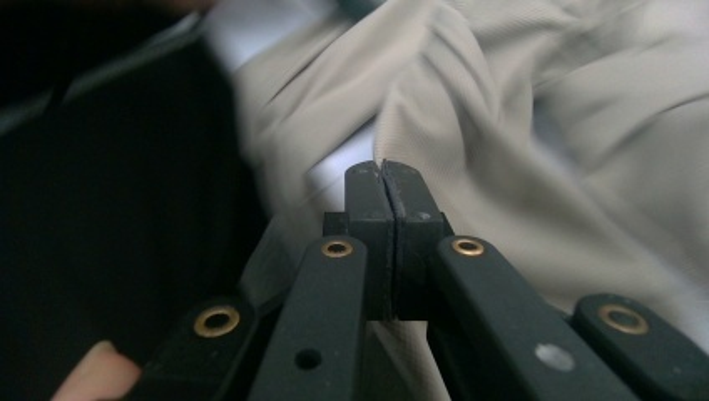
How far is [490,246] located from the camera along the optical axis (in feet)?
0.248

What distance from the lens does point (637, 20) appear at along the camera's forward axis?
195 millimetres

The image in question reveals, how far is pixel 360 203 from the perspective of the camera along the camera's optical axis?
9.1 cm

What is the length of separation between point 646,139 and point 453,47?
3.88 inches

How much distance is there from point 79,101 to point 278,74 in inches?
5.17

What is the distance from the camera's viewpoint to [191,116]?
0.216 m

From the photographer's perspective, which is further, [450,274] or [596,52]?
[596,52]

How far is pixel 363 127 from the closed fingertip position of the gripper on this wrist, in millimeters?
71

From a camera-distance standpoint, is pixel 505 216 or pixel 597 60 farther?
pixel 597 60

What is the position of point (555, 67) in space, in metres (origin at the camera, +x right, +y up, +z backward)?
(0.110, 0.072, -0.196)

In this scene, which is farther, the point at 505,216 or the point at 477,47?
the point at 477,47

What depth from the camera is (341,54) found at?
0.605 feet

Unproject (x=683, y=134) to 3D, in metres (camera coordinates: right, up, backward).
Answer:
(0.146, 0.029, -0.160)

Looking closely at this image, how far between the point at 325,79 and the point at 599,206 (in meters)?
0.138

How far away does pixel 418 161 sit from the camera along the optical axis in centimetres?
16.0

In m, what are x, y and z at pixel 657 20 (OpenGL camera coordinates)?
(0.163, 0.096, -0.193)

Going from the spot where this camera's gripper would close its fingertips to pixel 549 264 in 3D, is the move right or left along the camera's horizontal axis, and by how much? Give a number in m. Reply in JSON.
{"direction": "right", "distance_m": 0.065}

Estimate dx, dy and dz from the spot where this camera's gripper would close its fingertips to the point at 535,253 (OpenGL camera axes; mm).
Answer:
(62, -14, -29)

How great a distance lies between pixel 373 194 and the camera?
0.313 ft

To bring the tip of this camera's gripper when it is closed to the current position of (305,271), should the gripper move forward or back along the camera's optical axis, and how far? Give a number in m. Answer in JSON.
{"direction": "back", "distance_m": 0.045}

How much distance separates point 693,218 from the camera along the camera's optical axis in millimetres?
139

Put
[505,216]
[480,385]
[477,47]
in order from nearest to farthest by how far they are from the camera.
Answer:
[480,385]
[505,216]
[477,47]

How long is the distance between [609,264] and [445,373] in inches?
3.76

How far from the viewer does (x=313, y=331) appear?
0.178ft

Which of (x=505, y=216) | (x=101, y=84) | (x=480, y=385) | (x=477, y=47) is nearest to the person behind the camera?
(x=480, y=385)

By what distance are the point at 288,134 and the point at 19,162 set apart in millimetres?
161

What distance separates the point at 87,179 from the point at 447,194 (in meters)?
0.194
